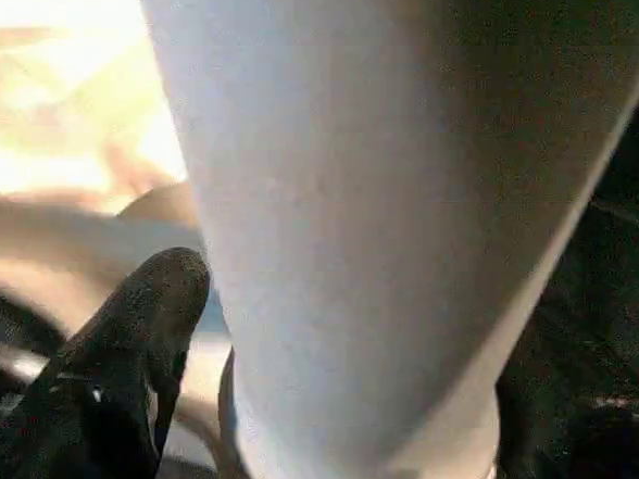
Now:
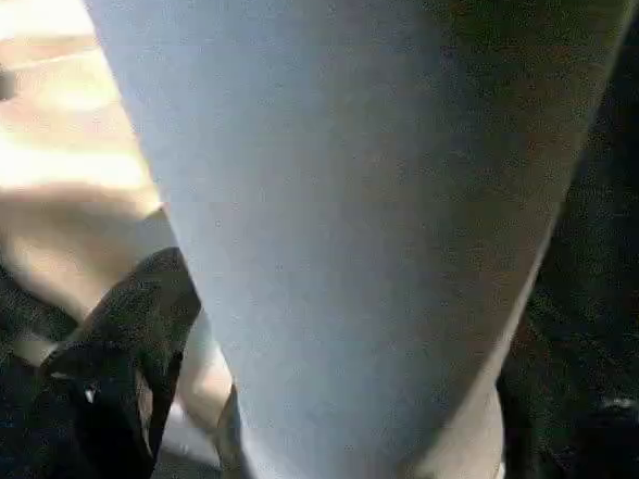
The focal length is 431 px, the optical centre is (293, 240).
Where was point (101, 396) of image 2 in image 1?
on the gripper
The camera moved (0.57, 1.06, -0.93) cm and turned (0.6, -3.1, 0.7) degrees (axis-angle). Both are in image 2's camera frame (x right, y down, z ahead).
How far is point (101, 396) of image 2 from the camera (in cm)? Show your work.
Same point in image 1: it moves with the camera, so can't triangulate
Depth by eye ≈ 6.7 cm
